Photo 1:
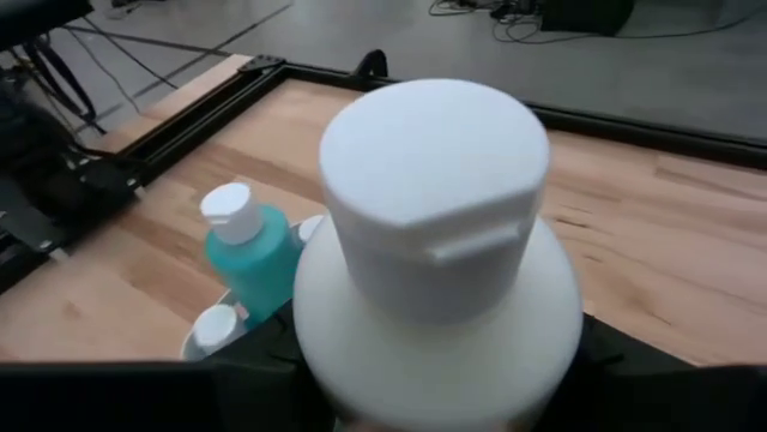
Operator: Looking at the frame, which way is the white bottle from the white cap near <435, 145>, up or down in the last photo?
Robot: Down
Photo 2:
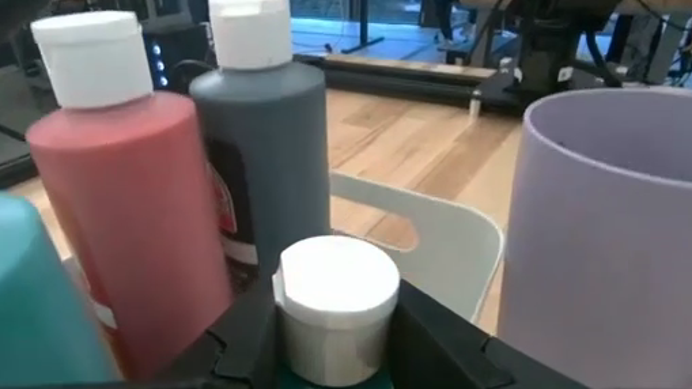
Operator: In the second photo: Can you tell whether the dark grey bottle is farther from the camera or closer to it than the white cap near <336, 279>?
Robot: Farther
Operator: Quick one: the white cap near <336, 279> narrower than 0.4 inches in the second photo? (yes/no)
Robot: No
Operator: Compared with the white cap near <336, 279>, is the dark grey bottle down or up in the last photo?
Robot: Up
